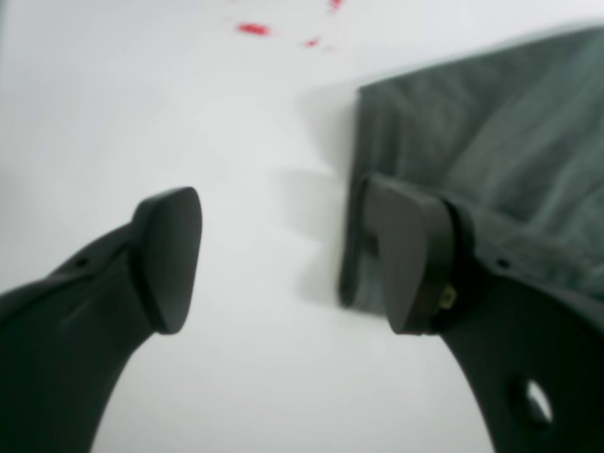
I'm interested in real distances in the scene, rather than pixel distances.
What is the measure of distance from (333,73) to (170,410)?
261mm

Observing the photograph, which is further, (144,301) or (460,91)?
(460,91)

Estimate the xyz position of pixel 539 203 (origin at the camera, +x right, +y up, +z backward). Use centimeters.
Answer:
(18.2, 1.8, -26.3)

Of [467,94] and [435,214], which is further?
[467,94]

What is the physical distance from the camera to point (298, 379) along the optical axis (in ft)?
0.768

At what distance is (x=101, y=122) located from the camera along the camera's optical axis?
23.0 centimetres

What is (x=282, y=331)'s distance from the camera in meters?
0.235

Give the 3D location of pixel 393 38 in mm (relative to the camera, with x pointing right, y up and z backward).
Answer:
(69, 141, -258)

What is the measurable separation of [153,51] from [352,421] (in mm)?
293

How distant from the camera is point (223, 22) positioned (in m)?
0.244

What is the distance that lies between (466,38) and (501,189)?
0.120 metres

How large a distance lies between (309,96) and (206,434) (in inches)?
9.62

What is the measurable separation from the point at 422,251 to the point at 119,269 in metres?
0.067

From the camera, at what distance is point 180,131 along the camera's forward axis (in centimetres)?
23.6

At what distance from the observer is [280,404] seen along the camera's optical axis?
0.232 m

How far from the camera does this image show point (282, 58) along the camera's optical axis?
0.811 ft

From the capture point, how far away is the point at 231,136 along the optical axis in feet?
0.785

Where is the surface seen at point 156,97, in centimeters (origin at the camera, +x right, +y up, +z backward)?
(-10.0, 8.9, -23.5)

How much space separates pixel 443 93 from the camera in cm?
26.0

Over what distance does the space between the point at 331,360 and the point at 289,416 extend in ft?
0.156
